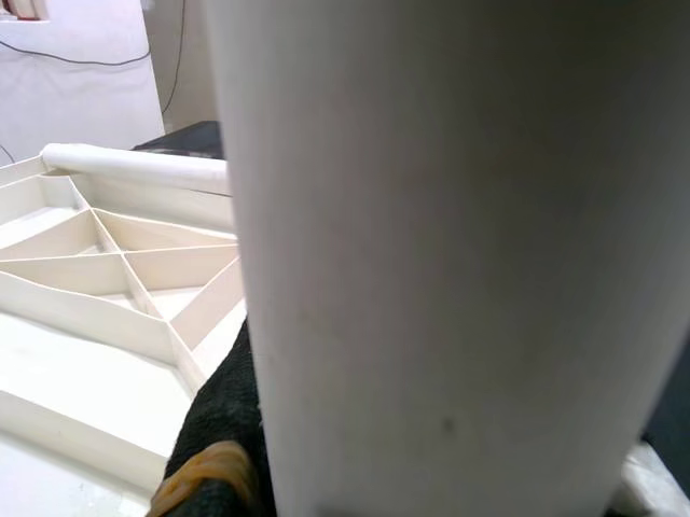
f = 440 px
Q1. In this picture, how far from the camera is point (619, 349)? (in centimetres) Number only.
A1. 5.2

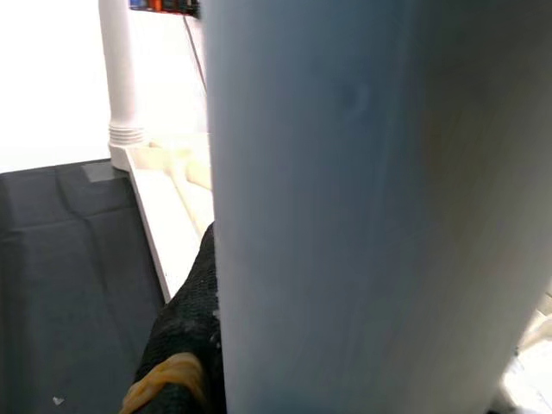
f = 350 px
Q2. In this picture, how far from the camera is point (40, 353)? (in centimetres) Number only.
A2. 23.9

